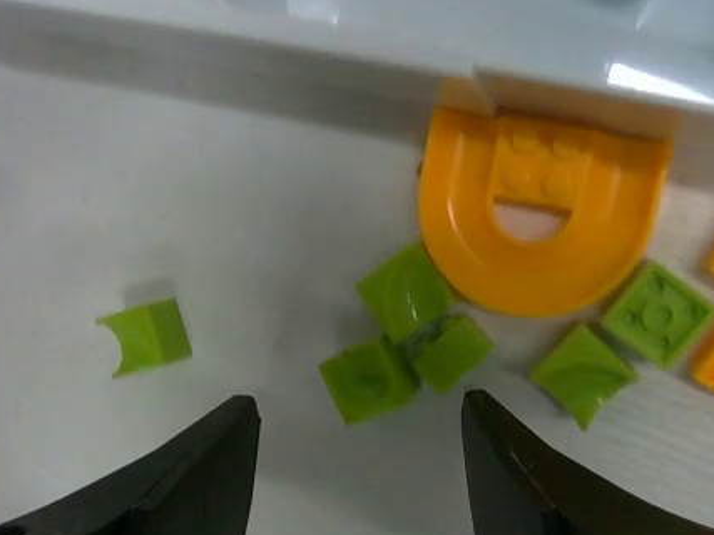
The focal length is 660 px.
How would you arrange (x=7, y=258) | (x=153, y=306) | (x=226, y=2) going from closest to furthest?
(x=226, y=2)
(x=153, y=306)
(x=7, y=258)

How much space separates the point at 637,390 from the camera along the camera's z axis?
5.44 inches

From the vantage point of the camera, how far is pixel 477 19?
0.139 m

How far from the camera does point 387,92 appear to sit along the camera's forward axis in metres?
0.142

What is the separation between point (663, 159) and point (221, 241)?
10.1cm

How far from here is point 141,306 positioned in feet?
0.534

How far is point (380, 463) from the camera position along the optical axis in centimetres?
15.7

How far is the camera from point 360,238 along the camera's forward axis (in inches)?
6.08

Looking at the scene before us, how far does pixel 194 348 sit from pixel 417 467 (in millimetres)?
64

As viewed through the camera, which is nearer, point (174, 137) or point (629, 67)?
point (629, 67)

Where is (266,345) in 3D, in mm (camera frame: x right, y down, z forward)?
(-22, 19, 164)

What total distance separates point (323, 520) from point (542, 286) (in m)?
0.081

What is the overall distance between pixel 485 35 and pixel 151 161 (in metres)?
0.086

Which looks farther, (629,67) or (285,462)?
(285,462)

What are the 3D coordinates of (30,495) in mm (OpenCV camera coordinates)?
(-95, 67, 191)

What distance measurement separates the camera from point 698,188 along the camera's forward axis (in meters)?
0.132

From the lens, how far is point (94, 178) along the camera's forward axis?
175mm

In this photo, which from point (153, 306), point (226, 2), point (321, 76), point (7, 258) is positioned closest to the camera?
point (226, 2)

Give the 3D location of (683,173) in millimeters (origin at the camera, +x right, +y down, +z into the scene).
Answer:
(66, -19, 132)

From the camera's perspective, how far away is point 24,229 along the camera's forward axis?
18.3 centimetres

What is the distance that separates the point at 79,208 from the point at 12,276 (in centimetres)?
3.0

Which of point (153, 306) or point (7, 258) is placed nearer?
point (153, 306)

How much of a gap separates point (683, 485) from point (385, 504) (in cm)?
6.8
